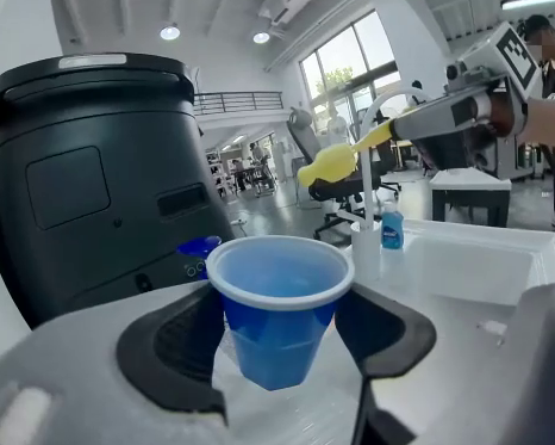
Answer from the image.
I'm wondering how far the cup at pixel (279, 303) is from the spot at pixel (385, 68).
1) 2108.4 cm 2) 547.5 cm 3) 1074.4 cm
2)
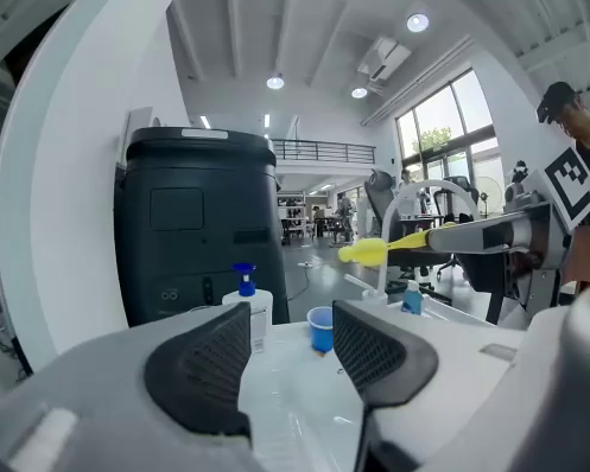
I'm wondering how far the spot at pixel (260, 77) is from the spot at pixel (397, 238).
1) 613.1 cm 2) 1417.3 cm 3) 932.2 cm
1)
